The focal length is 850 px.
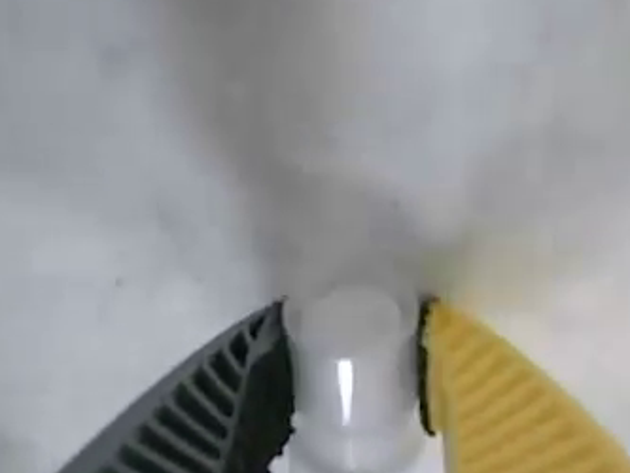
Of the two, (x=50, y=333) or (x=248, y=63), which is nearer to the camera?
(x=248, y=63)

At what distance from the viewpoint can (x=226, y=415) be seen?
108 mm

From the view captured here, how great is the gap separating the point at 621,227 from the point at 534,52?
26 mm

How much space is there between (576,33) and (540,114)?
1.1cm

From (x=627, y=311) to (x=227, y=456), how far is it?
0.053 m

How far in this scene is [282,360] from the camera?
0.122 metres

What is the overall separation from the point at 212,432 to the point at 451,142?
45mm

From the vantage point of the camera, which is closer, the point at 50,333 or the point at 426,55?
the point at 426,55

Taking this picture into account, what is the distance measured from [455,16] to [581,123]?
19 mm

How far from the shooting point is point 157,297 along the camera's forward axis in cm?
13.6

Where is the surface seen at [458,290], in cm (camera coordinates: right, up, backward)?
(2.0, -0.7, -11.5)

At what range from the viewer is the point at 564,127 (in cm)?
9.2

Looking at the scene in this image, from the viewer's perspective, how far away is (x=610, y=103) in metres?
0.088

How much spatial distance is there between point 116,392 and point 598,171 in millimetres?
100

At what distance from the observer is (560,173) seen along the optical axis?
3.80 inches

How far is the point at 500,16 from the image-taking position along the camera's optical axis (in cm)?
8.5

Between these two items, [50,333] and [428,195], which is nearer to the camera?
[428,195]

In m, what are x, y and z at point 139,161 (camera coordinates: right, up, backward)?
(-0.023, 0.010, -0.115)

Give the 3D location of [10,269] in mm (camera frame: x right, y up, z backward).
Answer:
(-49, -5, -141)

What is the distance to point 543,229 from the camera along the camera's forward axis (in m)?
0.103

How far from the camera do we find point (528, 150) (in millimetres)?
95
